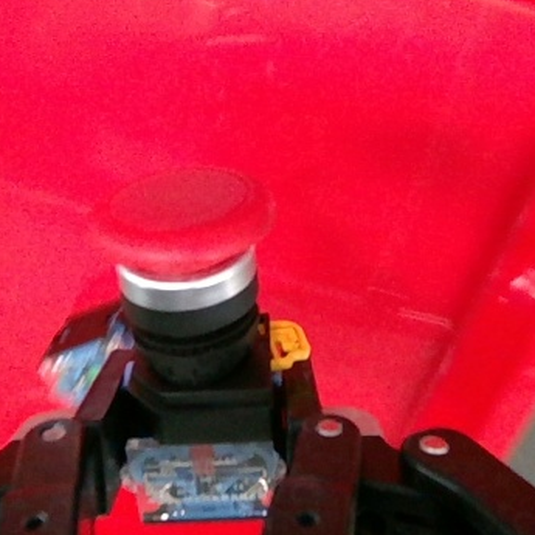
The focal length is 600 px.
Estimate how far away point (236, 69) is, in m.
0.20
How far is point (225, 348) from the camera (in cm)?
13.1
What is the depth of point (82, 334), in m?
0.23
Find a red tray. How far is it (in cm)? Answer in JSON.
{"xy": [469, 81], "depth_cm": 19.9}
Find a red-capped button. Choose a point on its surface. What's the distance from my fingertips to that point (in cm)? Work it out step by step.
Where the fingertips would meet: at (210, 409), depth ≈ 16.4 cm
Red-capped button: at (176, 222), depth ≈ 12.6 cm
Forward = object depth − fingertip depth = 12.6 − 16.4 = -3.8 cm
Right of the fingertips ≈ -0.5 cm
Down from the fingertips ≈ -5.4 cm
Distance = √(forward² + right² + down²) = √((-3.8)² + (-0.5)² + (-5.4)²) = 6.6 cm
